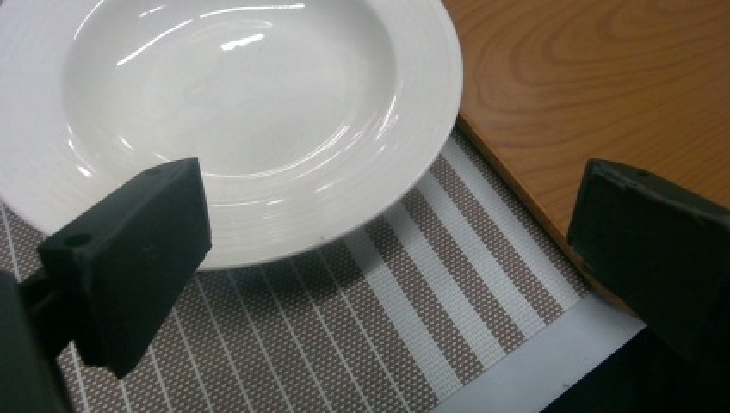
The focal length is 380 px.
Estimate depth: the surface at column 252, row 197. Roughly 16.3 centimeters.
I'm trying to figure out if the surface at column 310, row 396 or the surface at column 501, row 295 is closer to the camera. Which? Closer: the surface at column 310, row 396
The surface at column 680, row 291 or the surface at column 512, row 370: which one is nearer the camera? Pretty sure it's the surface at column 680, row 291.
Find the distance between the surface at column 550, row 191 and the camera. 18.6 centimeters.
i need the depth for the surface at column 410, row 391 It's 14.6 centimeters away.
